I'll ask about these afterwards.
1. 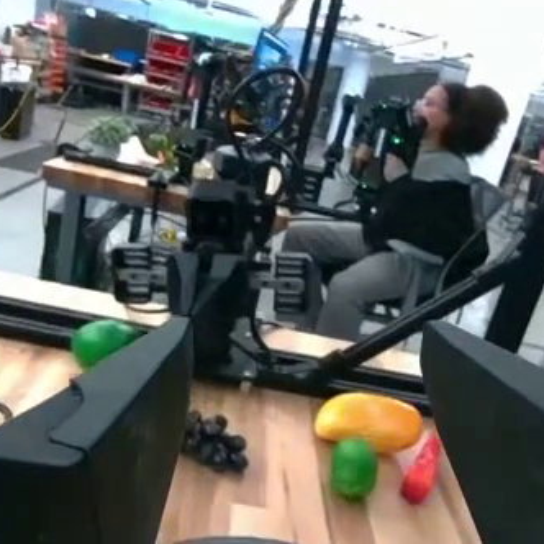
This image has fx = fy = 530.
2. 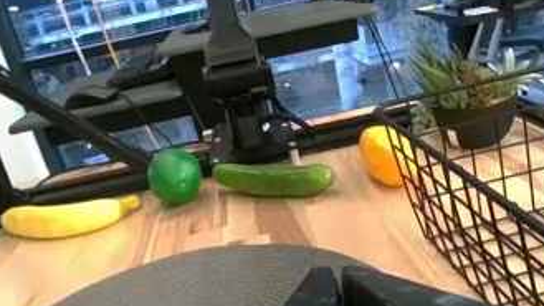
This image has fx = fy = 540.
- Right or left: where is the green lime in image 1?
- Right
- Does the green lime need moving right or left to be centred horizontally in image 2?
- Right
